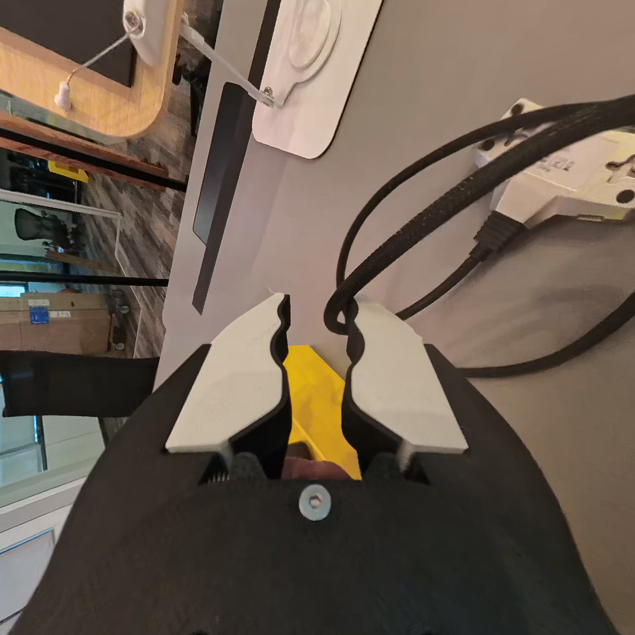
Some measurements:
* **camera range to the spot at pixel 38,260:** 474 cm.
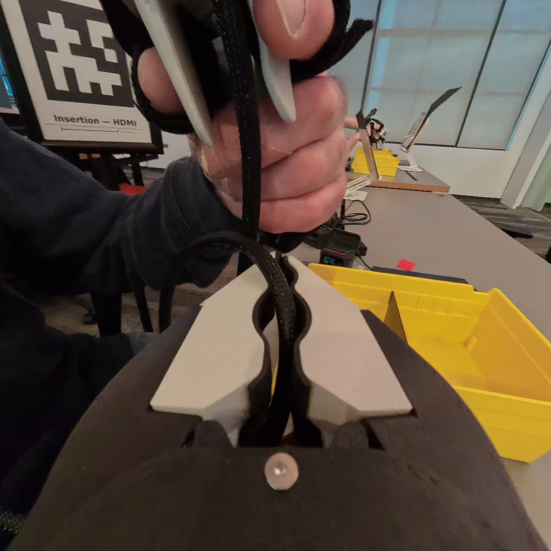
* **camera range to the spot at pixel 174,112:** 10 cm.
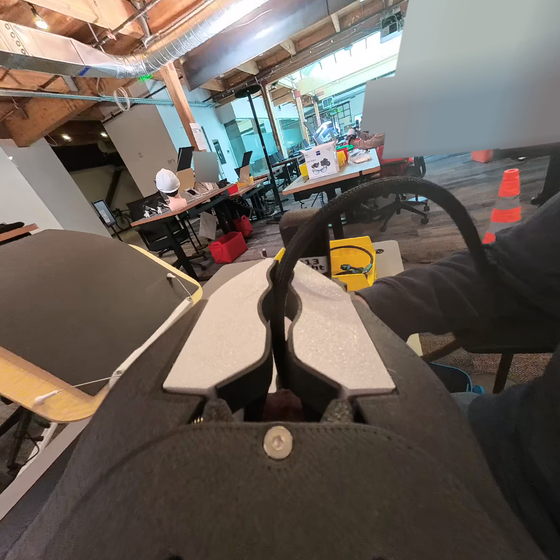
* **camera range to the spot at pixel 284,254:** 10 cm.
